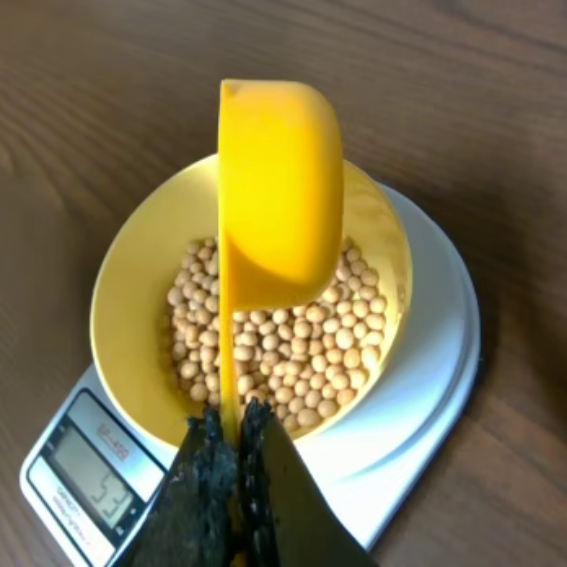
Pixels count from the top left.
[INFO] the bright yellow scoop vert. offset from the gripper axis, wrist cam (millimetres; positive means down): -44
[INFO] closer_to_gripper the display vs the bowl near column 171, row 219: bowl
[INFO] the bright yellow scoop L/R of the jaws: right
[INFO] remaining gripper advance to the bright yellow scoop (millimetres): 39
